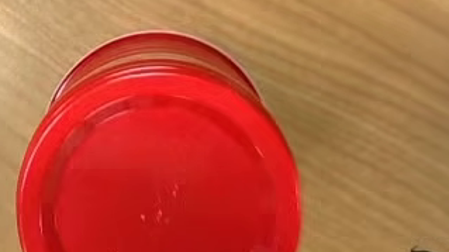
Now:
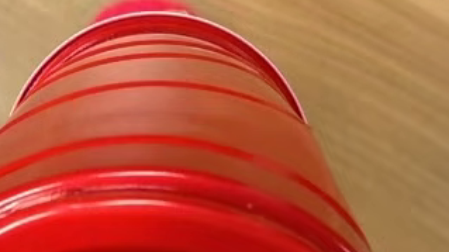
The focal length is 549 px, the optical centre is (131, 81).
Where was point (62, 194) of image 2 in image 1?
moved
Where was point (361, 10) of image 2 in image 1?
[412, 41]
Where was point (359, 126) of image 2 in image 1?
[404, 185]
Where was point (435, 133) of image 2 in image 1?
out of view
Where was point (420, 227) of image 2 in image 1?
out of view
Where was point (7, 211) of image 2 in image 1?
moved
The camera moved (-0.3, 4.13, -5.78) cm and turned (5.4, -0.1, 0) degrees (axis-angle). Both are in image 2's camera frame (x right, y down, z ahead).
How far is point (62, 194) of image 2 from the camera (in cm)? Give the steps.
In image 1: it moved, so can't triangulate
Estimated depth ≈ 5.6 cm
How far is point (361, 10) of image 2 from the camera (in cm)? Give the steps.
In image 1: (412, 41)
Lens distortion: small
With the camera's turn undone = (412, 41) rotated by (-5.4, 0.1, 0) degrees = (413, 93)
Disparity in y = 93 - 10 = 83 px
Pixels from centre = 93 - 81 = 12 px
Depth = (focal length × move down - pixels from centre × move ahead) / disparity = (549 × 4.13 - 12 × (-5.78)) / 83 = (2267.37 - (-69.36)) / 83 = 2336.73 / 83 = 28.2 cm
